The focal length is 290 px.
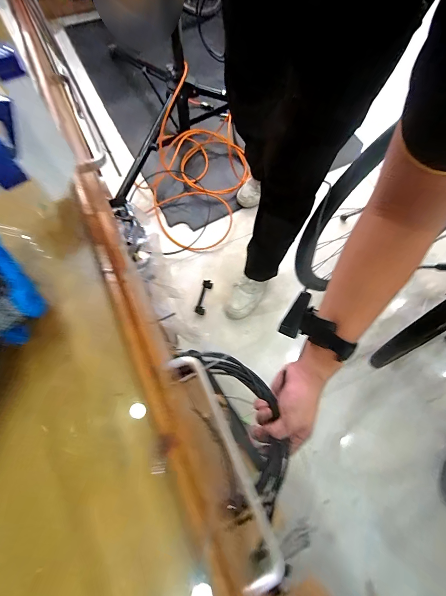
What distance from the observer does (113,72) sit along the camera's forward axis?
152.5cm

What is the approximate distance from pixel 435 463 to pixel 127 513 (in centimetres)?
102.8

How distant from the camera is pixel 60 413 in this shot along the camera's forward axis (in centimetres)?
17.5

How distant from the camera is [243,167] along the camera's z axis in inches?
48.25

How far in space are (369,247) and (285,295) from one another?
73.0 centimetres

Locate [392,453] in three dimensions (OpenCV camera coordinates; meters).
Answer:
(0.509, 0.466, 0.862)

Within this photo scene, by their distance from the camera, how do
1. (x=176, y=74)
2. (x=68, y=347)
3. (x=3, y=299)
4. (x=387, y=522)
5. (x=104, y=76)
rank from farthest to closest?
(x=104, y=76) → (x=176, y=74) → (x=387, y=522) → (x=68, y=347) → (x=3, y=299)

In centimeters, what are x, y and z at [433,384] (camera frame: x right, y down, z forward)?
(69.8, 28.7, 95.4)

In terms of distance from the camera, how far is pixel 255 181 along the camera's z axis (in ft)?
3.80

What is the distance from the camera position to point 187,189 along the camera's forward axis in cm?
124.1

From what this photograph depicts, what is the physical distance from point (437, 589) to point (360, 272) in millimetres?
1232

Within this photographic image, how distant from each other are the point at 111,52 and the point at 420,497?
2.26m

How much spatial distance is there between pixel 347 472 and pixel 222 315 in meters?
0.62

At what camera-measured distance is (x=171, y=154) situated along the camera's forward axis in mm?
1179

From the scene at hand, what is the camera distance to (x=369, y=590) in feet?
1.39

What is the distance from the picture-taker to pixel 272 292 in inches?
41.89

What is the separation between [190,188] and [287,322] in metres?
0.98

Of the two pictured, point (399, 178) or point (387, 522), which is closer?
point (399, 178)

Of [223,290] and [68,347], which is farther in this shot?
[223,290]

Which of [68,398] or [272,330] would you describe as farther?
[272,330]

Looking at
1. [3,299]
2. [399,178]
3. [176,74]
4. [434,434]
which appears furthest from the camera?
[176,74]

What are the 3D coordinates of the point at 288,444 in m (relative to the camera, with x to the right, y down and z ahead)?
(0.092, 0.206, 0.406)

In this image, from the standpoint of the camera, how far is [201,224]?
1.15 m
